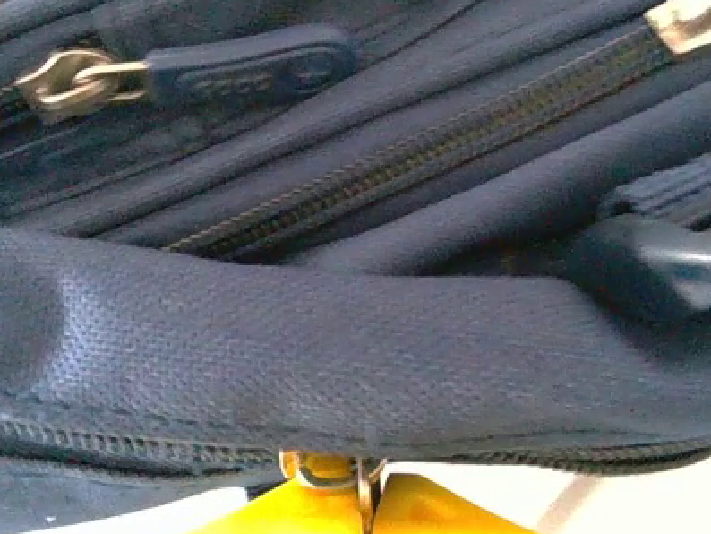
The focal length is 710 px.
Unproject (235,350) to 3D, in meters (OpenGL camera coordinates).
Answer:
(-0.012, -0.008, -0.069)

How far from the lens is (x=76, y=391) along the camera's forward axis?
6.8cm

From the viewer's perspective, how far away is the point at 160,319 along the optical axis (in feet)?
0.229

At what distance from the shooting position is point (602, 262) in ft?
0.253

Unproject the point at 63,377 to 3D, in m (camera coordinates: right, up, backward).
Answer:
(-0.028, -0.011, -0.069)

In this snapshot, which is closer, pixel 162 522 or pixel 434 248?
pixel 434 248

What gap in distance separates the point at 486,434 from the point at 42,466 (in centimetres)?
4.8

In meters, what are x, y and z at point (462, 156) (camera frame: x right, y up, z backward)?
(0.015, 0.015, -0.097)

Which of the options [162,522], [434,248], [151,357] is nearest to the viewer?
[151,357]

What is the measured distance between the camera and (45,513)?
0.283 ft

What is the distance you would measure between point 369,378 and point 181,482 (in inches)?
1.11

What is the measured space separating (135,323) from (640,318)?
52 mm

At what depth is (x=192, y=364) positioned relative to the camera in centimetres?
6.8

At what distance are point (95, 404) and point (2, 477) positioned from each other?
0.022 metres

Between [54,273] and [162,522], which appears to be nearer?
[54,273]

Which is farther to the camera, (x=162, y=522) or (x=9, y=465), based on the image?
(x=162, y=522)

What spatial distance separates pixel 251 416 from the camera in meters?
0.068

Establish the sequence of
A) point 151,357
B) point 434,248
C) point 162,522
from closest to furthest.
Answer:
1. point 151,357
2. point 434,248
3. point 162,522

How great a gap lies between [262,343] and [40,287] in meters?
0.024

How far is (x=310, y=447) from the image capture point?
2.75 inches

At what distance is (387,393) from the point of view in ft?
0.223

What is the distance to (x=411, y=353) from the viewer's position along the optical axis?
69mm
